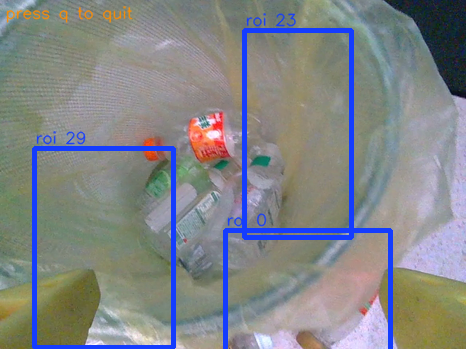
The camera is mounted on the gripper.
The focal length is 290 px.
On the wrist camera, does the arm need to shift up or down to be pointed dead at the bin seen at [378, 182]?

up

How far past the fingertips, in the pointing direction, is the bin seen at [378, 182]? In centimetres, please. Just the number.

5.0

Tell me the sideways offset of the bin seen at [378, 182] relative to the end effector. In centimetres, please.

right by 6.6

